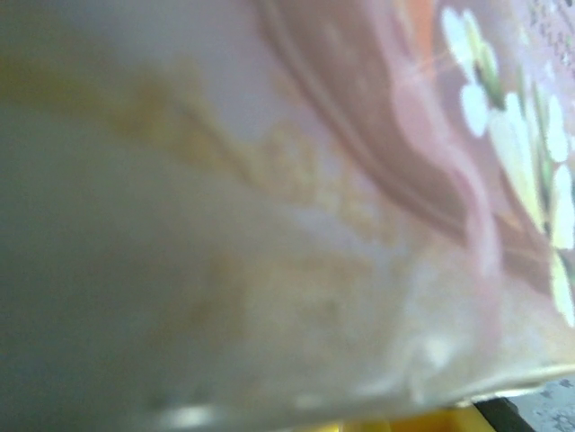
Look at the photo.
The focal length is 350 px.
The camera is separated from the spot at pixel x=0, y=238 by 53 mm.
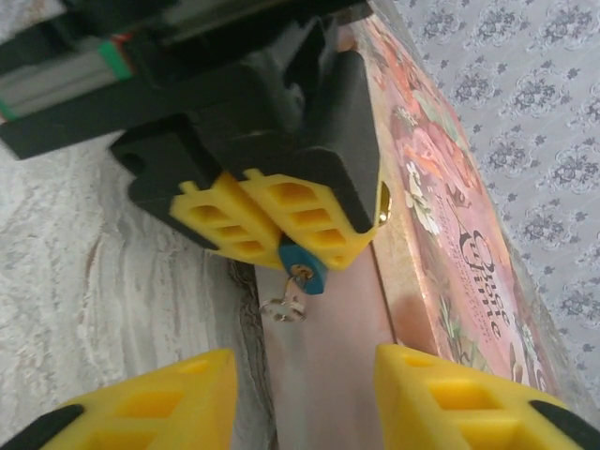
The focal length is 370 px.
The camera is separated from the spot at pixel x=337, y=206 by 91 mm.
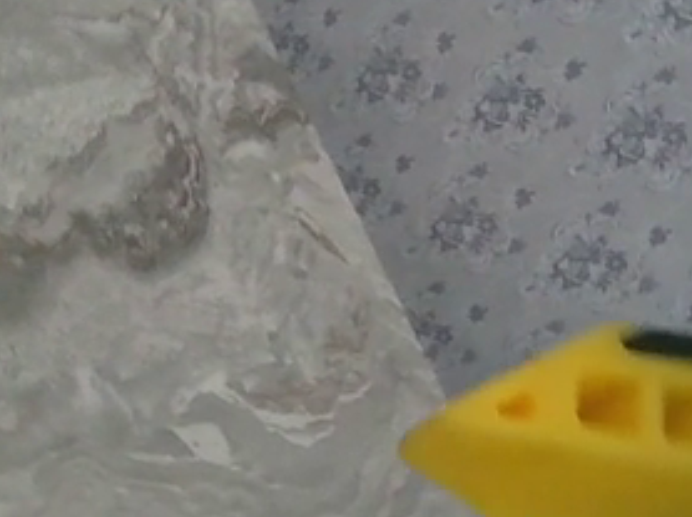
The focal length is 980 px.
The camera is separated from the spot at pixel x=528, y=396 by 157 mm.
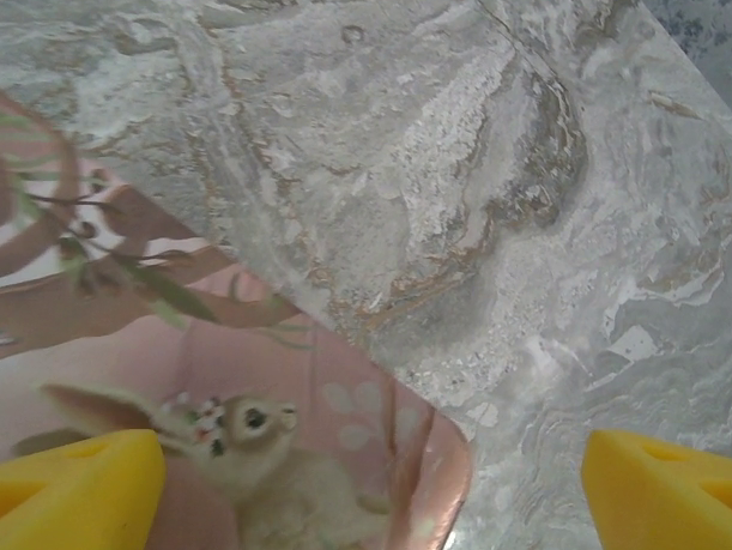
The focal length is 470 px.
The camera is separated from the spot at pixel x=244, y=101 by 221 mm.
